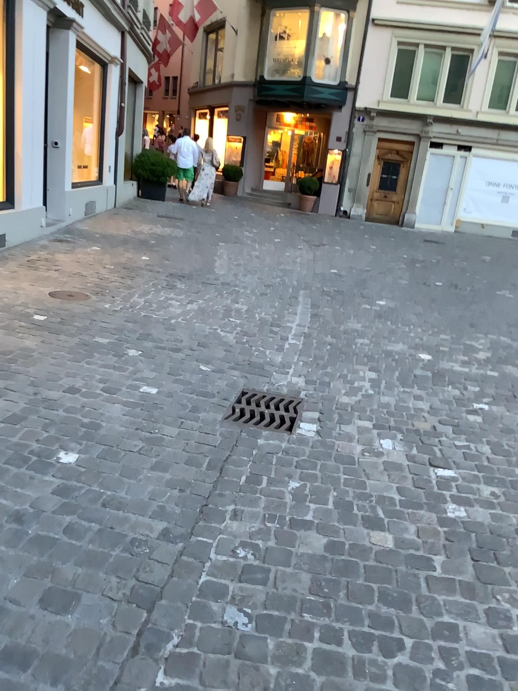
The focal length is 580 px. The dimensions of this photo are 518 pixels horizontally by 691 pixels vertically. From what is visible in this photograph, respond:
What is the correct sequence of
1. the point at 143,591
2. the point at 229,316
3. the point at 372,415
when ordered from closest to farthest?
the point at 143,591 < the point at 372,415 < the point at 229,316

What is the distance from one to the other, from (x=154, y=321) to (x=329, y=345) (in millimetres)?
1353

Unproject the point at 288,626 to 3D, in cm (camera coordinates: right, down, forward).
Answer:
(9, 83, 166)

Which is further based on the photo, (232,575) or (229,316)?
(229,316)

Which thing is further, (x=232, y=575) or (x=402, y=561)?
(x=402, y=561)

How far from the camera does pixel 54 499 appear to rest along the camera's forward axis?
209 cm

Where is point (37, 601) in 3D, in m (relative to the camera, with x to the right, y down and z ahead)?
(-0.63, 0.75, 1.63)

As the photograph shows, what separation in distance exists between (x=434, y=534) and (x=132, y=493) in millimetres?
1150

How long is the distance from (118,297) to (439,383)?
2725mm

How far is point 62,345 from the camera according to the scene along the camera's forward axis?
11.9 ft

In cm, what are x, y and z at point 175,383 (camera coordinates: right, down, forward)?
(-48, 26, 333)

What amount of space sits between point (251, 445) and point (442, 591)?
112cm

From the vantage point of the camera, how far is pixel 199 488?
232 cm

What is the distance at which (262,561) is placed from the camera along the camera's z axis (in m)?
1.93

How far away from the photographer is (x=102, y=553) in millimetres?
1859

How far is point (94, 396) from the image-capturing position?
9.74ft

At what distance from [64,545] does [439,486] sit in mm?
1553

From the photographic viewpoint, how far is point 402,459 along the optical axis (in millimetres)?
2729

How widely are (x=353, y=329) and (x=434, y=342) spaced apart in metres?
0.66

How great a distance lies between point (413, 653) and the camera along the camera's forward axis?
160 cm

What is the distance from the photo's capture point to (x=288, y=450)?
2.71 metres

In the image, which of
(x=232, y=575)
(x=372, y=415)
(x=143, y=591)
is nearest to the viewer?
(x=143, y=591)

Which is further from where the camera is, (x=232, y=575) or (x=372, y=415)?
(x=372, y=415)
